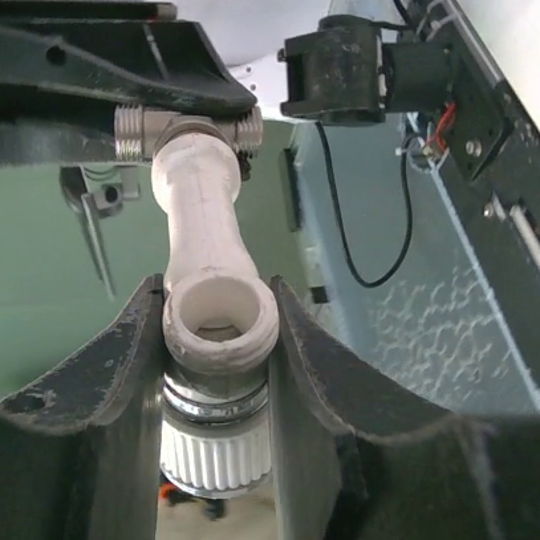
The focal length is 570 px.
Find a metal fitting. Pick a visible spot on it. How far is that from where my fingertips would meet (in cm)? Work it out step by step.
Where the fingertips would meet: at (220, 287), depth ≈ 14.9 cm
Metal fitting: at (145, 125), depth ≈ 20.1 cm
Forward = object depth - fingertip depth = 20.1 - 14.9 = 5.2 cm
Right of the fingertips ≈ -2.7 cm
Down from the fingertips ≈ -5.1 cm
Straight-line distance = √(forward² + right² + down²) = √(5.2² + (-2.7)² + (-5.1)²) = 7.8 cm
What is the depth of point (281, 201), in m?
1.111
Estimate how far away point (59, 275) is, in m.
1.626
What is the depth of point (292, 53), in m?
0.478
